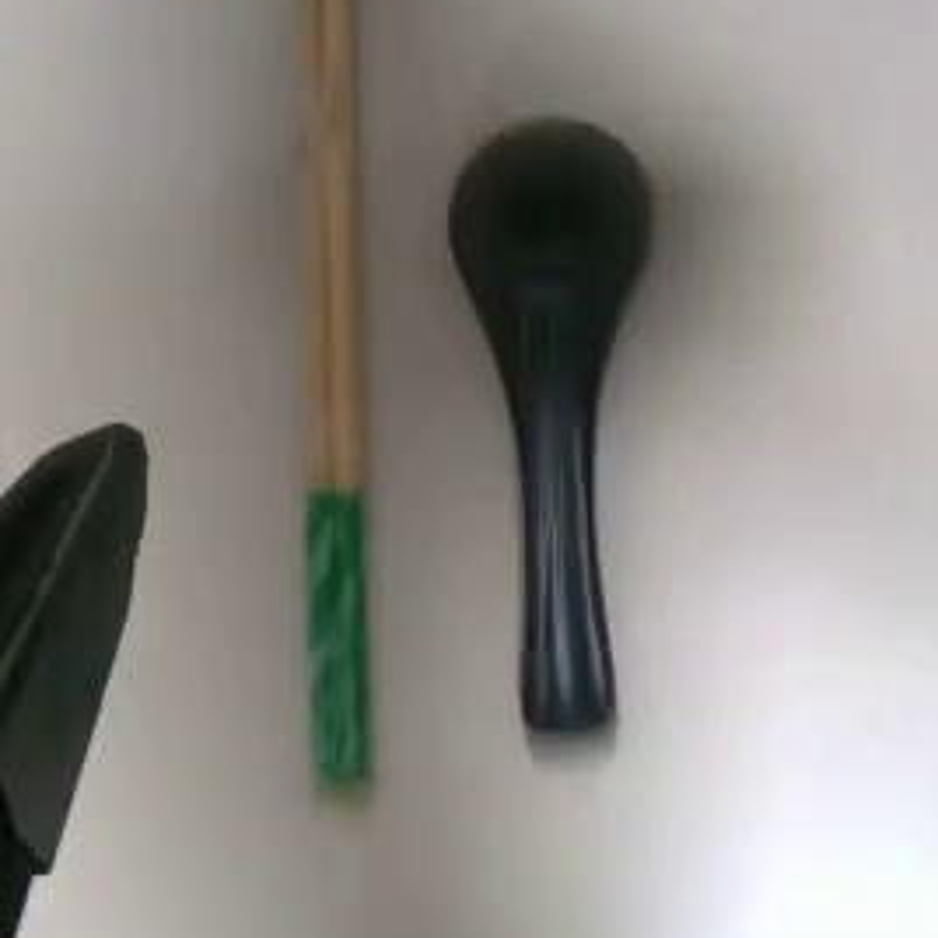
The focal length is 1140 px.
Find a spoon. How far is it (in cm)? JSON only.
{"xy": [558, 425], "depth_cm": 26.4}
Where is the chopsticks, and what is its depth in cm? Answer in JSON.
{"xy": [330, 393], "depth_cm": 27.6}
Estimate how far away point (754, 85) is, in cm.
27.1
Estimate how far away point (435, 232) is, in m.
0.279
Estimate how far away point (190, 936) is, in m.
0.286
